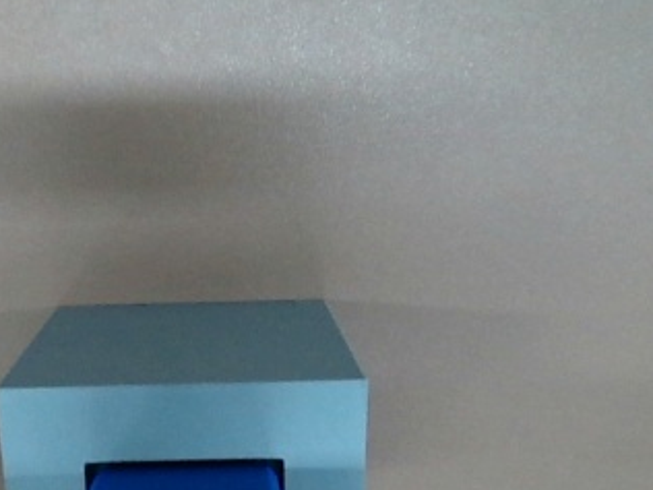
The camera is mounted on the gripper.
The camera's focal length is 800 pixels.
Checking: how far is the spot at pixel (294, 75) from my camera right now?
25.0 cm or so.

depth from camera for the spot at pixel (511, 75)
About 25.9 cm.

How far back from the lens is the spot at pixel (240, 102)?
It's roughly 24.9 cm from the lens.

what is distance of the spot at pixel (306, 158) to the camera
Around 25.4 cm.

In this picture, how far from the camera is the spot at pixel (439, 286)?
26.7 cm or so.

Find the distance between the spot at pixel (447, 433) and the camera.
About 27.7 cm.

